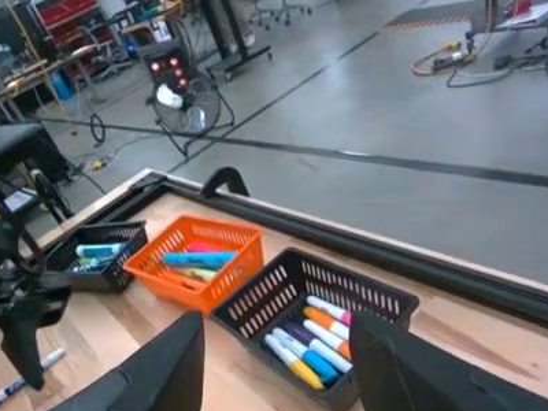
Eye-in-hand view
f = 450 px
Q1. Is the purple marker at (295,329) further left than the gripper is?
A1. No

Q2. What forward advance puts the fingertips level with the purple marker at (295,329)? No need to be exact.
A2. 11 in

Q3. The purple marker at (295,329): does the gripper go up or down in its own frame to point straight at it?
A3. Down

